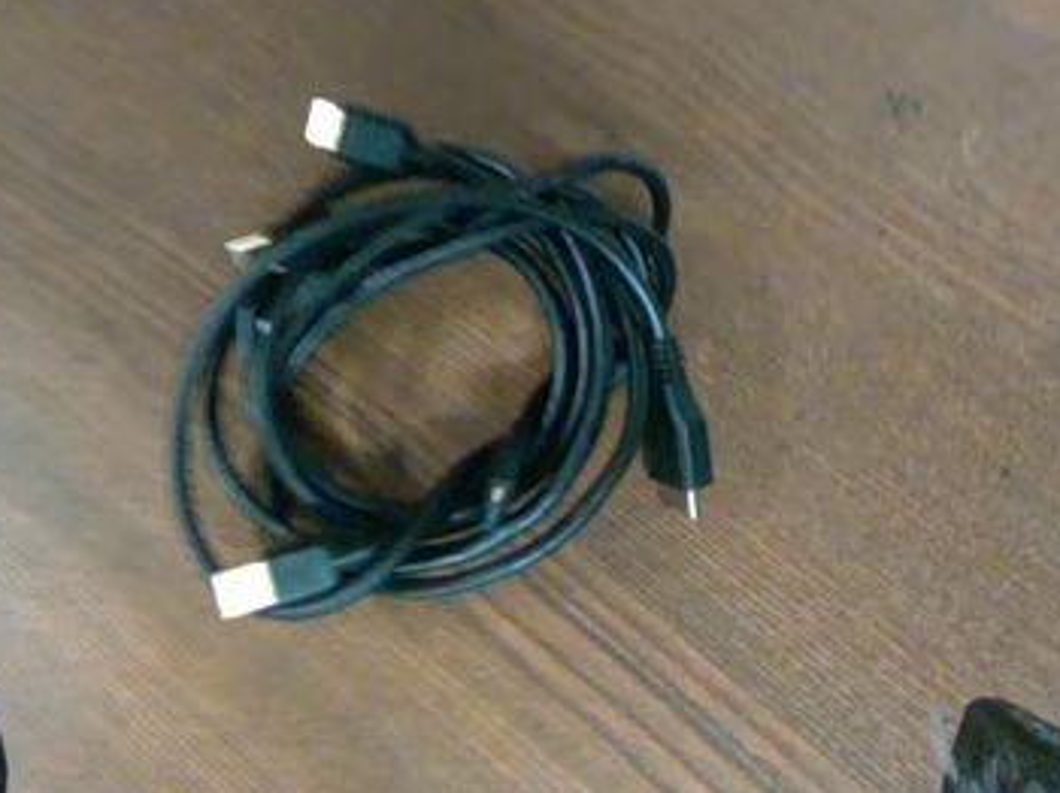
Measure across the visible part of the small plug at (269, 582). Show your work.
Actual span ≈ 3.1 cm
Endpoints: (217, 597), (334, 564)
Span in pixels = √((334 − 217)² + (597 − 564)²) = 122 px
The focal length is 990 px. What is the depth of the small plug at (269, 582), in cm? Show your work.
Depth = focal length × actual span ÷ span in pixels = 990 × 3.1 ÷ 122 = 25.2 cm
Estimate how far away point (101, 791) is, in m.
0.275
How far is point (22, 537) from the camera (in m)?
0.294
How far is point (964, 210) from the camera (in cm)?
31.7
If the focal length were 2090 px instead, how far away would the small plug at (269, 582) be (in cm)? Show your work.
Depth = focal length × actual span ÷ span in pixels = 2090 × 3.1 ÷ 122 = 53.1 cm
